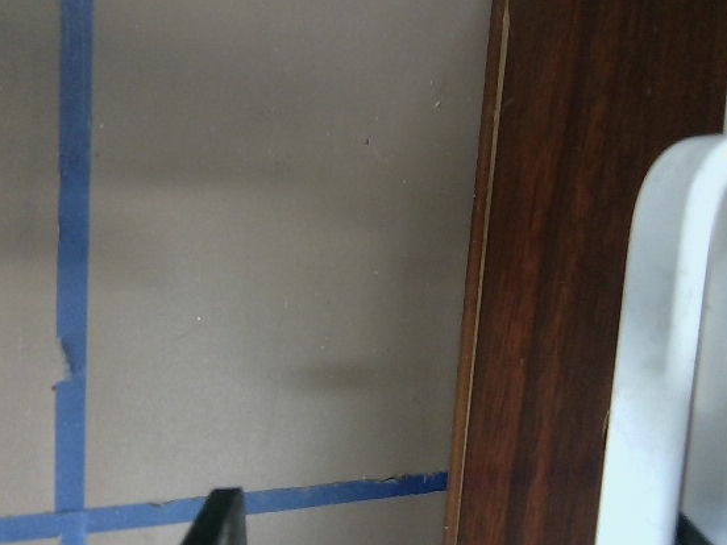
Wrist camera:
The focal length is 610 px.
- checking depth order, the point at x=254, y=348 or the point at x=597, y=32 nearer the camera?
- the point at x=597, y=32
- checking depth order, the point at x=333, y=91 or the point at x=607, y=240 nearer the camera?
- the point at x=607, y=240
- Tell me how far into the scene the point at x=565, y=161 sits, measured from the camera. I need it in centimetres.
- 21.4 centimeters
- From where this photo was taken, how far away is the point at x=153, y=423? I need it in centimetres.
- 23.7 centimeters
